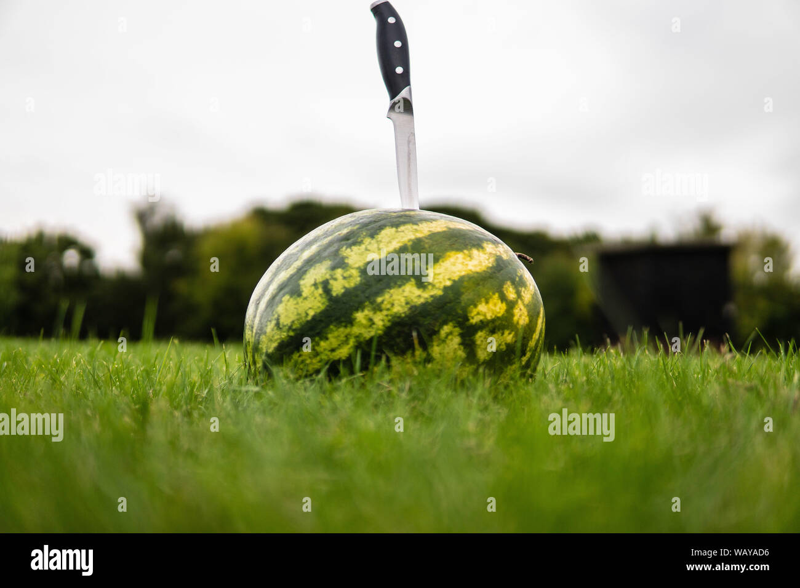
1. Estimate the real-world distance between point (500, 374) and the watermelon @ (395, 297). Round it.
~5 inches
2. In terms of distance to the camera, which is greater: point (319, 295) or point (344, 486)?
Point (319, 295)
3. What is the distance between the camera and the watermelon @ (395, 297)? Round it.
~25 inches
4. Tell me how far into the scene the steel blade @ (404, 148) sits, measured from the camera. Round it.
~29 inches
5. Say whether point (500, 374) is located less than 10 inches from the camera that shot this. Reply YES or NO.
NO
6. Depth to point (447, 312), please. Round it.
~25 inches
